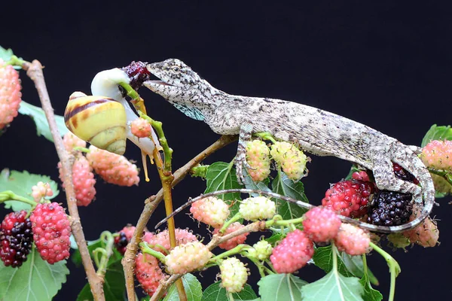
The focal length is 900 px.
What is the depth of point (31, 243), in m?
0.326
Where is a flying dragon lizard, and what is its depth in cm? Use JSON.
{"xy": [295, 131], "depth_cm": 32.8}
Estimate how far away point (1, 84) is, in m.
0.325
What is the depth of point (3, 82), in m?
0.325
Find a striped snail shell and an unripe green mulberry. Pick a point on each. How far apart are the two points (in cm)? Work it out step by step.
Striped snail shell: at (97, 121), depth ≈ 28.9 cm
Unripe green mulberry: at (258, 160), depth ≈ 30.0 cm
Difference across the image ≈ 5.4 cm
Depth difference = 30.0 - 28.9 = 1.1 cm
Total distance = √(difference across the image² + depth difference²) = √(5.4² + 1.1²) = 5.5 cm
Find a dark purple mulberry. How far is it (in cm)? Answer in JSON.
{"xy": [390, 208], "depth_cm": 29.7}
